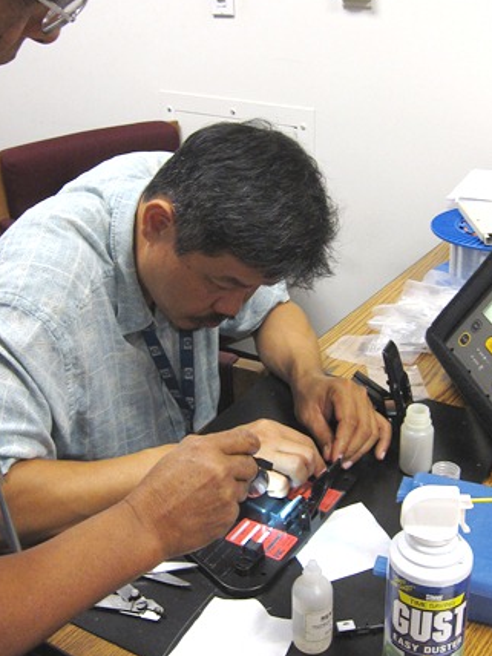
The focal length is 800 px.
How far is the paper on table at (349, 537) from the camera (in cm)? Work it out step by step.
Edges: (302, 566), (366, 507)
Actual span parallel to the image plane ≈ 10.6 cm
Apparent span = √((366 − 302)² + (566 − 507)²) = 87 px
Distance from the camera = focal length × actual span ÷ apparent span = 800 × 10.6 ÷ 87 = 97.5 cm
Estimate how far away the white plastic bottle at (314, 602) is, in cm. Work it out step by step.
Edges: (311, 560), (313, 655)
Actual span parallel to the image plane ≈ 9.6 cm
Apparent span = √((313 − 311)² + (655 − 560)²) = 95 px
Distance from the camera = focal length × actual span ÷ apparent span = 800 × 9.6 ÷ 95 = 80.8 cm
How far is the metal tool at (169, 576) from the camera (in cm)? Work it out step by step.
Edges: (145, 575), (191, 585)
Actual span parallel to the image plane ≈ 5.4 cm
Apparent span = √((191 − 145)² + (585 − 575)²) = 47 px
Distance from the camera = focal length × actual span ÷ apparent span = 800 × 5.4 ÷ 47 = 91.9 cm
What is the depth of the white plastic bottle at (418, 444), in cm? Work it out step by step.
Edges: (417, 402), (415, 475)
Actual span parallel to the image plane ≈ 10.0 cm
Apparent span = √((417 − 415)² + (475 − 402)²) = 73 px
Distance from the camera = focal length × actual span ÷ apparent span = 800 × 10.0 ÷ 73 = 109.6 cm
